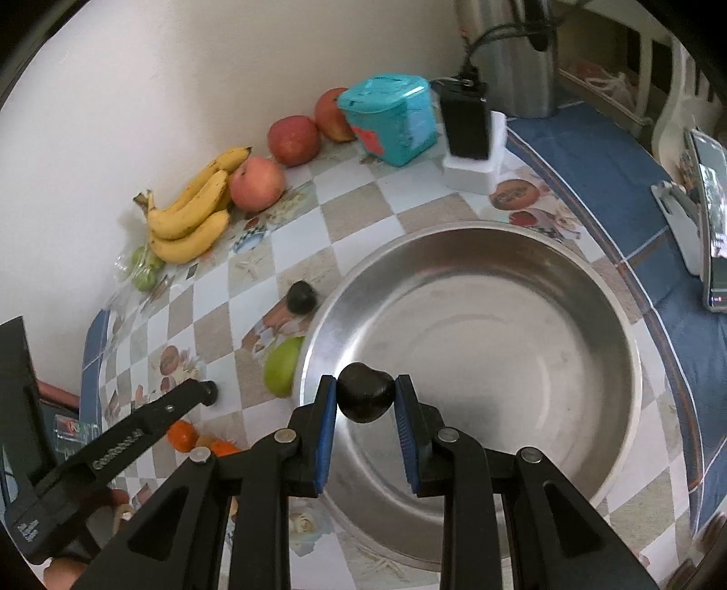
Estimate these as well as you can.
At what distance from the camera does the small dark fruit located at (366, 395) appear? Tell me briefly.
I'd say 112 millimetres.

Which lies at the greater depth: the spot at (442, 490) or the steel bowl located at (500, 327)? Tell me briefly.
The steel bowl located at (500, 327), it's more distant.

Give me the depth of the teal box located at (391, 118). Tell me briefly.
Approximately 216 millimetres.

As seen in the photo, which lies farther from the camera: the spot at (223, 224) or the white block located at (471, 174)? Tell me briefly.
The spot at (223, 224) is further away.

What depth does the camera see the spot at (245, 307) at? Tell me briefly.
About 276 millimetres from the camera.

